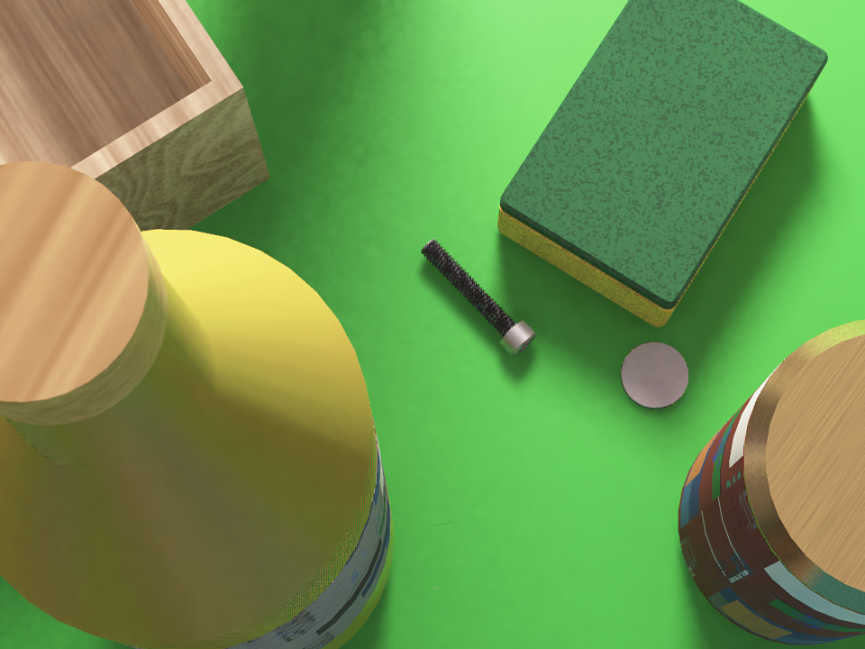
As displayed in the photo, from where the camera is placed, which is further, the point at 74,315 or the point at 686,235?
the point at 686,235

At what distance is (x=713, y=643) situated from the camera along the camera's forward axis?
513mm

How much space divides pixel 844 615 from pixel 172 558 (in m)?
0.170

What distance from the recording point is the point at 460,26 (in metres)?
0.552

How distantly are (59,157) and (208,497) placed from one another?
10.43 inches

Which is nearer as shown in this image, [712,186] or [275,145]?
[712,186]

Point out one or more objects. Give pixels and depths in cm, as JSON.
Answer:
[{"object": "sponge", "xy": [659, 147], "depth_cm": 51.3}, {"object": "bottle", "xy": [177, 433], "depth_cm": 27.5}]

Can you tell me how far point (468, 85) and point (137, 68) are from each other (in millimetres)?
97

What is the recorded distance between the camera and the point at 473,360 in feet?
1.741

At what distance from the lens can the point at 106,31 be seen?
54.9 cm

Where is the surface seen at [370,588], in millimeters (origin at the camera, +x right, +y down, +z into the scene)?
(-15, 65, 462)

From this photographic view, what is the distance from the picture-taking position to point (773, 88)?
51.7cm

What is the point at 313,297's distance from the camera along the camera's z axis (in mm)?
340

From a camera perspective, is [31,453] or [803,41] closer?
[31,453]

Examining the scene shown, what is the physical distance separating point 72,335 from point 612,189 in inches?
11.94

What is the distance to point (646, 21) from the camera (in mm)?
521

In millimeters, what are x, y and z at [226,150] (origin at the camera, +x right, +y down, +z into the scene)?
(-55, -46, 501)

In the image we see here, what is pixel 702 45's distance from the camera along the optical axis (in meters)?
0.520
